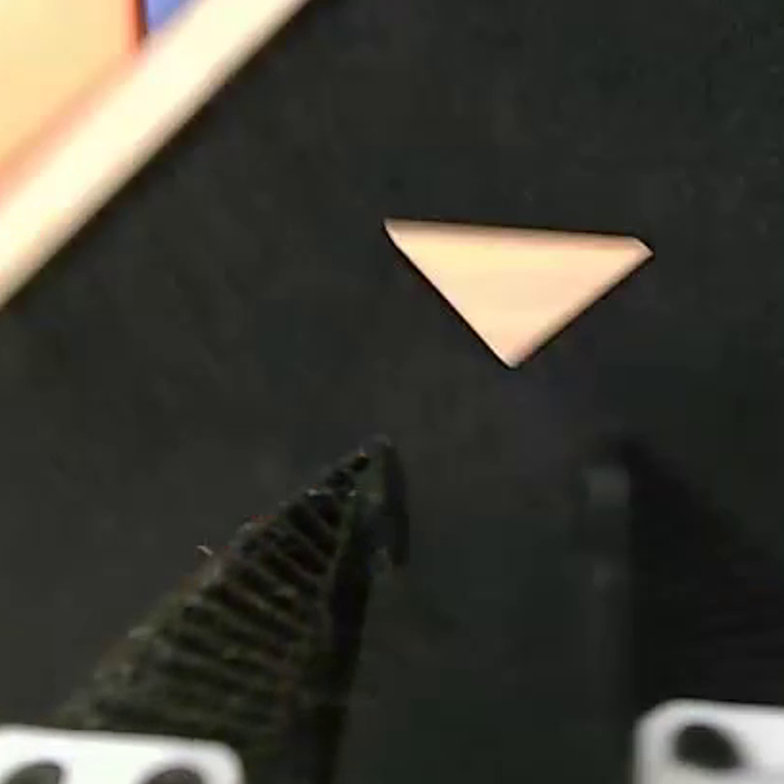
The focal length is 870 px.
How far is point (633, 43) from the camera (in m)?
0.159
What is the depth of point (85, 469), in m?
0.179
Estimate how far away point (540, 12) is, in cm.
15.5
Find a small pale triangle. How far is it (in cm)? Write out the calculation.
Position in the image: (519, 281)
Endpoints: (509, 366), (519, 230)
Size in the image = √((519 - 509)² + (366 - 230)²) = 136 px
Real size ≈ 2.9 cm
Depth = focal length · real size / size in the image = 870 · 2.9 / 136 = 18.6 cm
